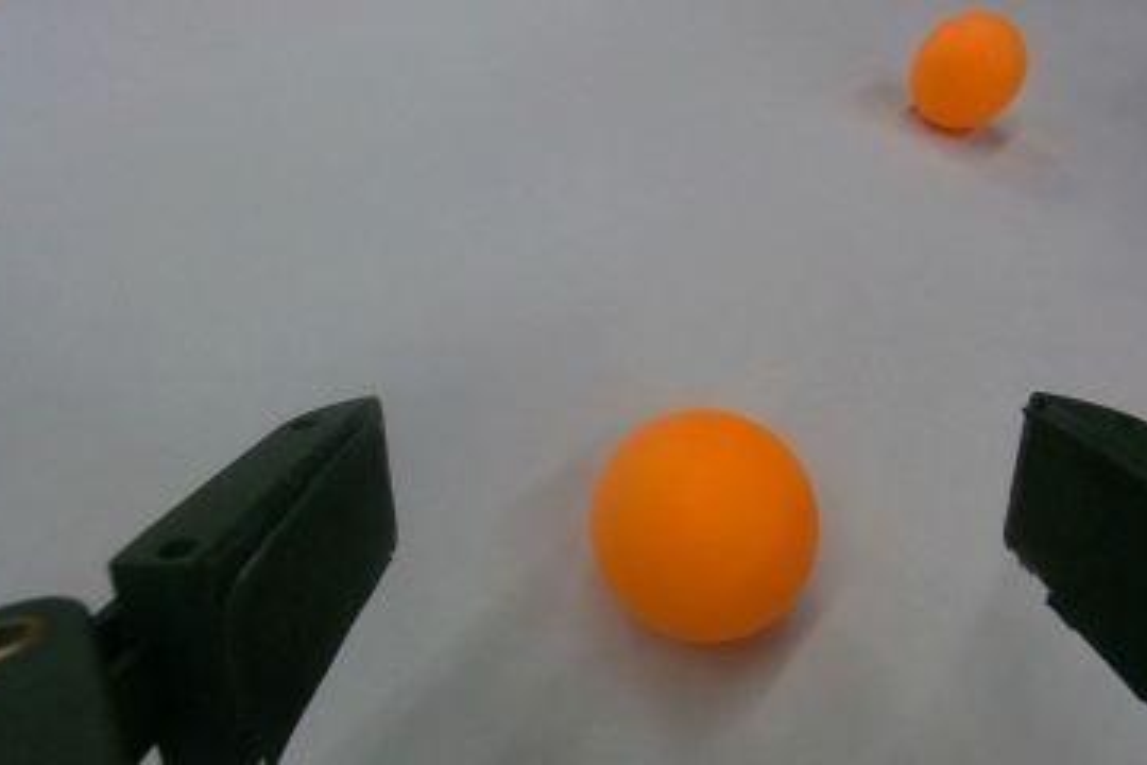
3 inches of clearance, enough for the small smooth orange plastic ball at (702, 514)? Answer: yes
